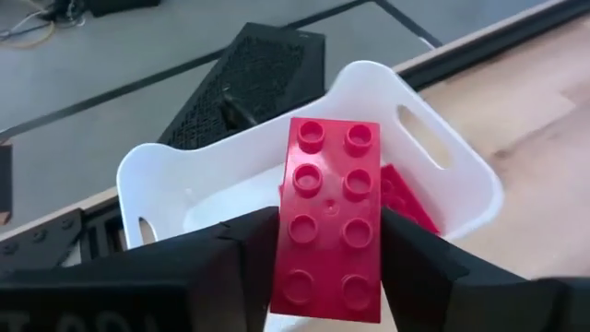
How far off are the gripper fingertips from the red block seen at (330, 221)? Distance is 1.5 centimetres.
